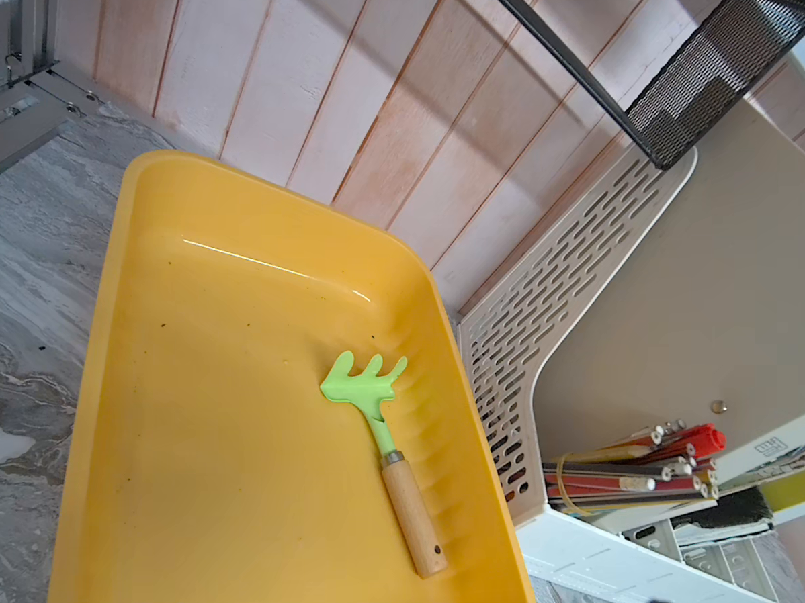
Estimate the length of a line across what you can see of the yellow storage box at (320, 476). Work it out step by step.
Physical size ≈ 24.5 cm
Opposite edges: (72, 440), (504, 504)
Apparent size = sqrt((504 - 72)^2 + (504 - 440)^2) = 437 px
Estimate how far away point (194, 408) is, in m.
0.29
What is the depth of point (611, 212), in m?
0.38
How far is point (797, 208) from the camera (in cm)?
26.1
